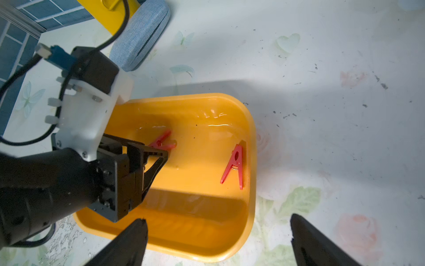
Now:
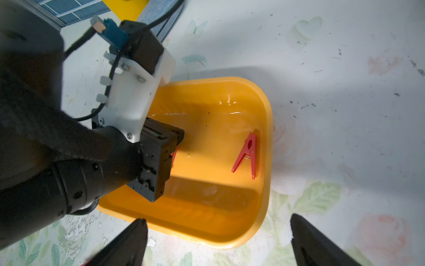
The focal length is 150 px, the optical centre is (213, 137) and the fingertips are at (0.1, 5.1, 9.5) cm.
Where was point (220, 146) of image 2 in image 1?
[209, 158]
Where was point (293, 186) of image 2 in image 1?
[278, 191]
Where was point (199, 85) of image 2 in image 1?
[184, 101]
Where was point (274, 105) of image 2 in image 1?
[258, 116]
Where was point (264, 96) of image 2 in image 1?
[247, 111]
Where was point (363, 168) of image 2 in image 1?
[339, 173]
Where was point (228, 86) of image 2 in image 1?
[212, 101]
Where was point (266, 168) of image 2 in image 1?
[252, 177]
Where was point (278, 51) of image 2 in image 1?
[261, 64]
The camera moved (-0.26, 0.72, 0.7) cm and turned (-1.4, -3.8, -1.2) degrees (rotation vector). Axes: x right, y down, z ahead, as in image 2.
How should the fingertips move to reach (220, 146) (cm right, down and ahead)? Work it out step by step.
Same point in image 1: (209, 158)
Lens distortion: small
Corrected for the turn = (209, 158) rotated by (1.4, 3.8, 1.2) degrees = (219, 154)
Shift in y = 154 − 146 = 8 px, too small to triangulate
Depth ≈ 22.5 cm
Right of the camera = (x − centre x) × depth / focal length = (220 − 213) × 22.5 / 150 = 1.1 cm
Down from the camera = (y − centre y) × depth / focal length = (146 − 137) × 22.5 / 150 = 1.4 cm
Offset = (right, down, depth) − fingertips = (1.1, 1.4, 22.5) − (0.1, 5.1, 9.5) = (1.0, -3.7, 13.0) cm
Between the fingers? no
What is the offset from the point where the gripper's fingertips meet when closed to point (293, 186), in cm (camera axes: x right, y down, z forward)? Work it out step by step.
Same point in image 1: (278, 191)
Lens distortion: small
Corrected for the turn = (278, 191) rotated by (1.4, 3.8, 1.2) degrees = (288, 190)
Shift in x = 288 − 293 = -5 px, too small to triangulate
Depth ≈ 18.6 cm
Right of the camera ≈ 9.9 cm
Down from the camera ≈ 5.6 cm
Offset = (right, down, depth) − fingertips = (9.9, 5.6, 18.6) − (0.1, 5.1, 9.5) = (9.8, 0.5, 9.1) cm
Between the fingers? no
